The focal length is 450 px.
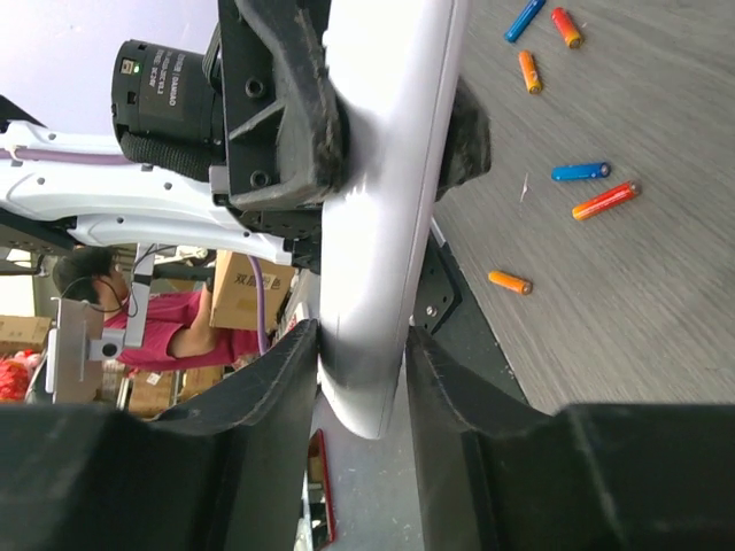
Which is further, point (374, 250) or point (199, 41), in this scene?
point (199, 41)

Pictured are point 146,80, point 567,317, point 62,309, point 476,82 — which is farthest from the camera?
point 62,309

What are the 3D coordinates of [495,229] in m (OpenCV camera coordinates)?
(0.110, -0.040, 0.391)

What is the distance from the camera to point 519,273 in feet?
1.165

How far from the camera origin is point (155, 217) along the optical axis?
38.8 centimetres

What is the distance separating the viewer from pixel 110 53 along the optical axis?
0.574 meters

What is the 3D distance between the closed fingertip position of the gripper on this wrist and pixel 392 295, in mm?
44

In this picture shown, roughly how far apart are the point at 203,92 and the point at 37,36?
511 millimetres

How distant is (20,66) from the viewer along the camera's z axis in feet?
1.863

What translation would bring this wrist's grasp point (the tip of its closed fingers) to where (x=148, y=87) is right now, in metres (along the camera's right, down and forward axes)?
(-0.101, -0.106, 0.060)

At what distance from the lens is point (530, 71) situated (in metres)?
0.365

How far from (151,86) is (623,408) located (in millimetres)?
236

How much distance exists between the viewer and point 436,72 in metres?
0.078

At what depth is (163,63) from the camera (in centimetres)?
21.2

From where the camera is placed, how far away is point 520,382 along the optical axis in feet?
1.104

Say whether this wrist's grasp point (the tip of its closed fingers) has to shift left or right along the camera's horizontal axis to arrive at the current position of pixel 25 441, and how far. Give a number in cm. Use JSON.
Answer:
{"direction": "left", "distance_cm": 2.2}

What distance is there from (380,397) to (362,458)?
1.510 feet

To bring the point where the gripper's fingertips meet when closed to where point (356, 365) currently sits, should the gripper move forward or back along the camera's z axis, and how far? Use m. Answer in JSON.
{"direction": "back", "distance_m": 0.025}

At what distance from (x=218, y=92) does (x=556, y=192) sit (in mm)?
242

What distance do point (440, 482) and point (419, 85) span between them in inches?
2.78

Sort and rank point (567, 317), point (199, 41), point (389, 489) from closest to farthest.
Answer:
1. point (567, 317)
2. point (389, 489)
3. point (199, 41)

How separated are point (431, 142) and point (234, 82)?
9.1 cm

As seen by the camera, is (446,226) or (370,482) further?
(370,482)

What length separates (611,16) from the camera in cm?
30.8

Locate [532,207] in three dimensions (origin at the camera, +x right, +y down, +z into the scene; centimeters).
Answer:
(12.8, -5.4, 35.4)

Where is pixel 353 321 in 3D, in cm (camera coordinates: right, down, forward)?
(-0.4, 1.2, 11.7)

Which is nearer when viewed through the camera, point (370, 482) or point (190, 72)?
point (190, 72)
